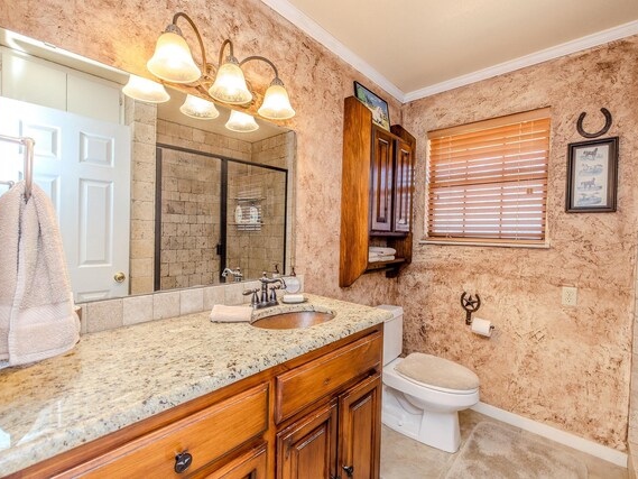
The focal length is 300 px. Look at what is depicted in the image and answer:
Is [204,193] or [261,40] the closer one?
[204,193]

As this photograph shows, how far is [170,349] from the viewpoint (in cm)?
89

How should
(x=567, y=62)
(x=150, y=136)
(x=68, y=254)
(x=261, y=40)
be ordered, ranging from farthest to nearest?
(x=567, y=62)
(x=261, y=40)
(x=150, y=136)
(x=68, y=254)

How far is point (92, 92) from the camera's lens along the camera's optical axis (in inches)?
41.7

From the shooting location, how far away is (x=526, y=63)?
2.10 m

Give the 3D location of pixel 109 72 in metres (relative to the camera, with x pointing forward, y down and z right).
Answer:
(1.08, -0.60, -0.75)

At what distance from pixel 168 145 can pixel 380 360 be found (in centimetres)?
130

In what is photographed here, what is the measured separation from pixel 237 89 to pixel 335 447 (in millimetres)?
1515

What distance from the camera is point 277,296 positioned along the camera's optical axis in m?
1.60

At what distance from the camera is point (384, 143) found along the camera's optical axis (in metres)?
2.16

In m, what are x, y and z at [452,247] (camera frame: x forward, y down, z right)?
(2.43, 0.06, 1.05)

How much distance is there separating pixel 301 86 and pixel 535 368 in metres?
2.38

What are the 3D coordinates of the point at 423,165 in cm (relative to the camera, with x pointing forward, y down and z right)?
(258, -62, 87)

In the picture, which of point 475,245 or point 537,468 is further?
point 475,245

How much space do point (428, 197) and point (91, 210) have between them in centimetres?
231

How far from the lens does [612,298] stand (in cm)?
183

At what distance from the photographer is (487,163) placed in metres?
2.29

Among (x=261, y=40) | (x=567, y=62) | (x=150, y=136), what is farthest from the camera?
(x=567, y=62)

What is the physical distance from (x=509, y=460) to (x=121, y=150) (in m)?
2.54

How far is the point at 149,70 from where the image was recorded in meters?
1.13

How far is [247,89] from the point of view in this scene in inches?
55.3

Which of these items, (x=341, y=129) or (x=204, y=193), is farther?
(x=341, y=129)

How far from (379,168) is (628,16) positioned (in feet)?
5.03
